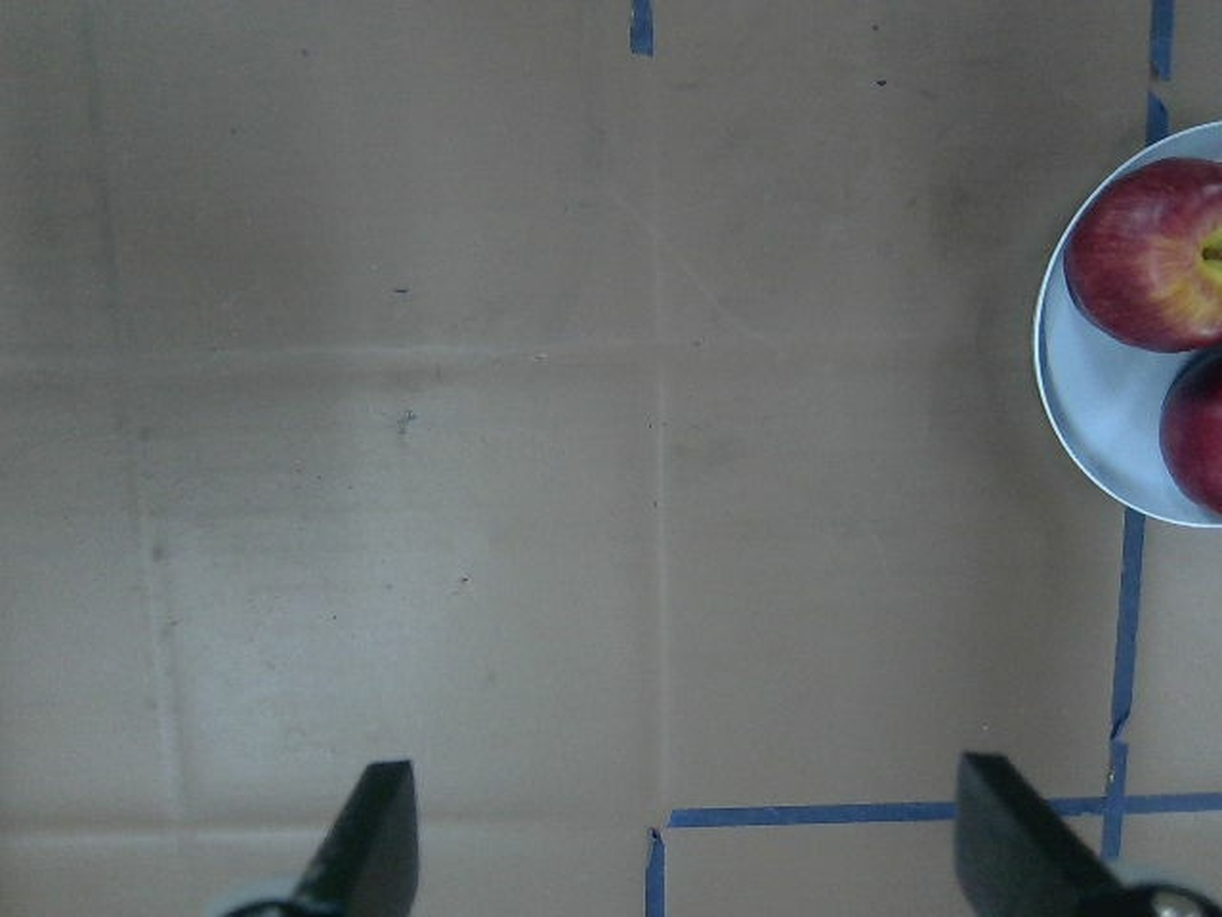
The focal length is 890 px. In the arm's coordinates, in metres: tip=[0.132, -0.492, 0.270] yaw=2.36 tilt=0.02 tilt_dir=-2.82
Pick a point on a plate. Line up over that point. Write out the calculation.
Plate: at (1104, 386)
Where the gripper would land: (638, 535)
Offset right in the image ≈ 0.218 m
Offset up in the image ≈ 0.067 m
Image right, in the arm's axes = (cos(yaw), sin(yaw)) = (cos(2.36), sin(2.36)) = (-0.710, 0.704)
Image up, in the arm's axes = (-sin(yaw), cos(yaw)) = (-0.704, -0.710)
Move = offset right × image right + offset up × image up = 0.218 × (-0.710, 0.704) + 0.067 × (-0.704, -0.710) = (-0.202, 0.106) m
Target = tip + move = (0.132, -0.492) + (-0.202, 0.106) = (-0.070, -0.386) m
Distance to move = √((-0.202)² + 0.106²) = 0.228 m
Lined up before moving (within 0.02 m)? 0.228 ≥ 0.02, so no
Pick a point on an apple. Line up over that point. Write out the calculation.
Apple: at (1142, 253)
Where the gripper would land: (638, 535)
Offset right in the image ≈ 0.195 m
Offset up in the image ≈ 0.119 m
Image right, in the arm's axes = (cos(yaw), sin(yaw)) = (cos(2.36), sin(2.36)) = (-0.710, 0.704)
Image up, in the arm's axes = (-sin(yaw), cos(yaw)) = (-0.704, -0.710)
Move = offset right × image right + offset up × image up = 0.195 × (-0.710, 0.704) + 0.119 × (-0.704, -0.710) = (-0.222, 0.053) m
Target = tip + move = (0.132, -0.492) + (-0.222, 0.053) = (-0.090, -0.439) m
Distance to move = √((-0.222)² + 0.053²) = 0.228 m
Lined up before moving (within 0.02 m)? 0.228 ≥ 0.02, so no
